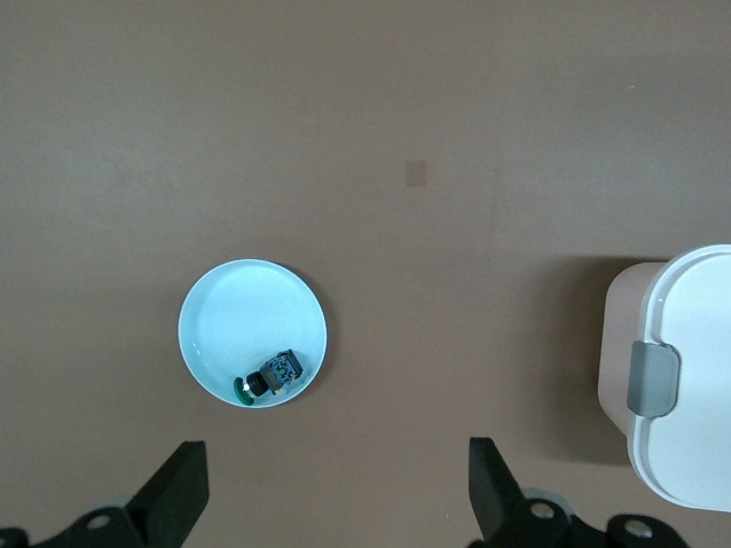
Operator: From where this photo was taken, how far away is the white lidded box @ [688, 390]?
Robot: approximately 14.7 in
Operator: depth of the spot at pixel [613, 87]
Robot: approximately 19.9 in
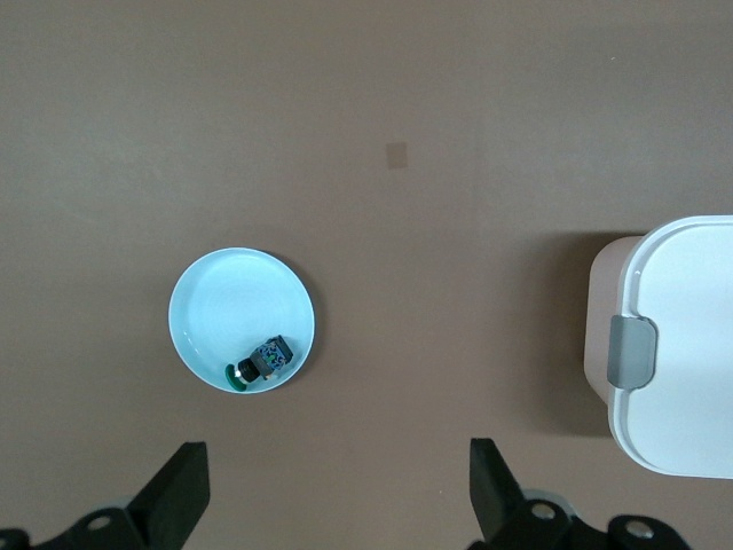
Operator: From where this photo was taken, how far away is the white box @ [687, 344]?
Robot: approximately 15.0 in
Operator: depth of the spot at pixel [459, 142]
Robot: approximately 20.5 in
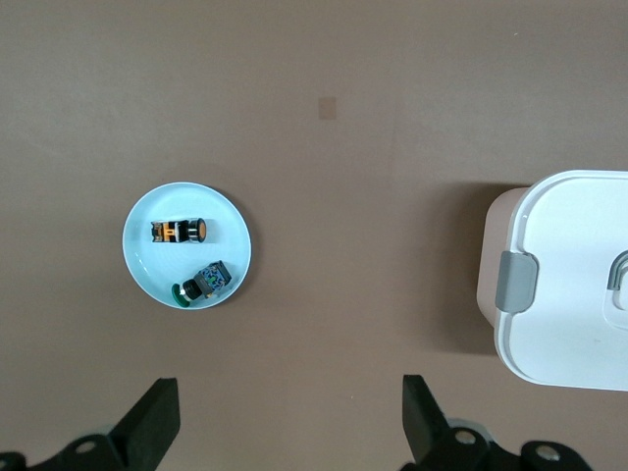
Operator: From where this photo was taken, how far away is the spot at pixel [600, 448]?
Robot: approximately 23.3 in
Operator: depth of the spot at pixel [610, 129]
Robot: approximately 20.1 in
